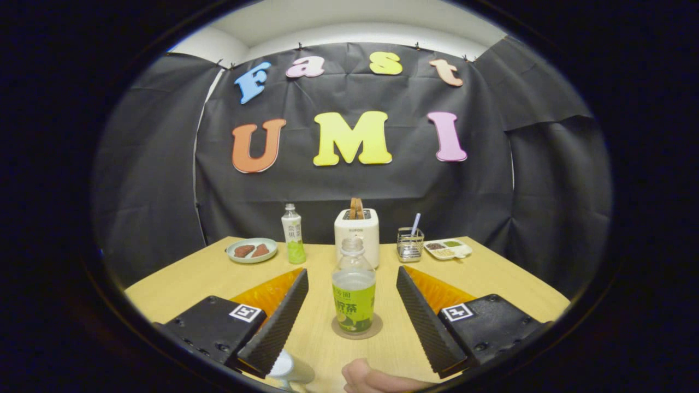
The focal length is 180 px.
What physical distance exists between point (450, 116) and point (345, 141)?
21.97 inches

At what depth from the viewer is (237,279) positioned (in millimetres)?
377

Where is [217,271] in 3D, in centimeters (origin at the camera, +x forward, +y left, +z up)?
(38.9, 44.8, -26.6)

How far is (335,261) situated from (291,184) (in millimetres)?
414

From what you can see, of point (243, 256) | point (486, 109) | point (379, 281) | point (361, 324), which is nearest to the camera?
point (361, 324)

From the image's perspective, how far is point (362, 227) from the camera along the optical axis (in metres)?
0.451

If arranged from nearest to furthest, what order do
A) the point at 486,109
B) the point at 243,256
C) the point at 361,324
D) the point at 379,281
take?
the point at 361,324 → the point at 379,281 → the point at 243,256 → the point at 486,109

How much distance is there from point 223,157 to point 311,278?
31.26 inches

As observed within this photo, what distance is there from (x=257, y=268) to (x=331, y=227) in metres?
0.374

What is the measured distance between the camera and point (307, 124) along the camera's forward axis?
0.709 metres

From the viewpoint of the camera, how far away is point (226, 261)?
1.524 ft

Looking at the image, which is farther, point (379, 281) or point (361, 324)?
point (379, 281)

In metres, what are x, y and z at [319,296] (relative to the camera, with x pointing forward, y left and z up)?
(0.356, 0.084, -0.264)

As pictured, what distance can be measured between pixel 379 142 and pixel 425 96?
1.347 feet

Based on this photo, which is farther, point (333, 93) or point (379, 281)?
point (333, 93)

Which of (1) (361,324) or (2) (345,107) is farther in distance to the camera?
(2) (345,107)

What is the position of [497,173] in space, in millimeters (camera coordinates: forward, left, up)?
(696, -764, 164)

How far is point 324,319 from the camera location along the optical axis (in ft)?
0.889

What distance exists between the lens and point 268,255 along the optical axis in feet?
1.687

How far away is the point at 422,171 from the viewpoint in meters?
0.726

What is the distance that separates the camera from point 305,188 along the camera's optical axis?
28.74 inches

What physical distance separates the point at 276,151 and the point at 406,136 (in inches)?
23.26

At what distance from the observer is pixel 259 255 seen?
1.670ft
